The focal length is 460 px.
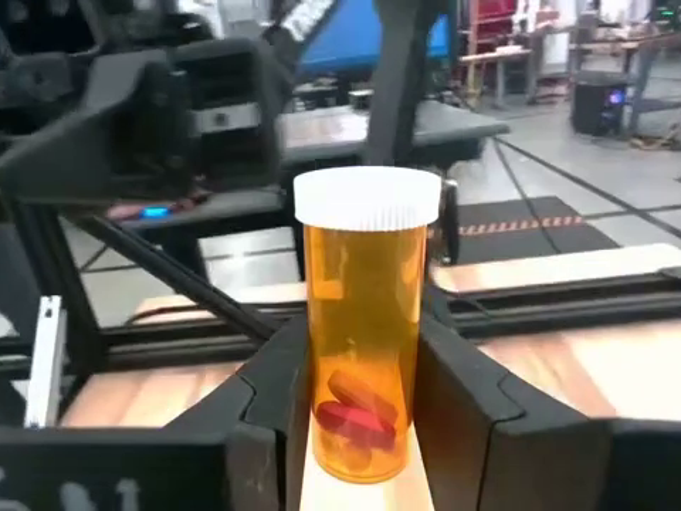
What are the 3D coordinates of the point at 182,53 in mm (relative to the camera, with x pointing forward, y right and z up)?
(180, -64, 81)

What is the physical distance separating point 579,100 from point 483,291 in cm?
470.9

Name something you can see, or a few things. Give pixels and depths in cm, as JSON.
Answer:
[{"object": "white-capped orange medicine bottle", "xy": [366, 322], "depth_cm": 8.9}]

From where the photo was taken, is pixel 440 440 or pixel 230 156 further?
pixel 230 156

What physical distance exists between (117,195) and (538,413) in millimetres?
143

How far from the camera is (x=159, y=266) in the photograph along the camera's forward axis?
48.8 cm

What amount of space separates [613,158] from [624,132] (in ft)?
2.192

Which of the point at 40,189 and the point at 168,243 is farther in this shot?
the point at 168,243

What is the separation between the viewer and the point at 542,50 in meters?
5.027

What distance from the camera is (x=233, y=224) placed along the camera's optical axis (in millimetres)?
890

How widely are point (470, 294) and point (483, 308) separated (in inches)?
1.20

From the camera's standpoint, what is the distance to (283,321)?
0.547m

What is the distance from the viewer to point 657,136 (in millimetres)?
4089

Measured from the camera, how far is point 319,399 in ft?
0.321

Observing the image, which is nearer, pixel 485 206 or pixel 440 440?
pixel 440 440

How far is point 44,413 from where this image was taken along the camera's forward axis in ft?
1.446

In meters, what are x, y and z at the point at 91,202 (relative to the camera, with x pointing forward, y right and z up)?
(0.143, -0.081, 0.017)

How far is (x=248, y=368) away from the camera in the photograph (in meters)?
0.076
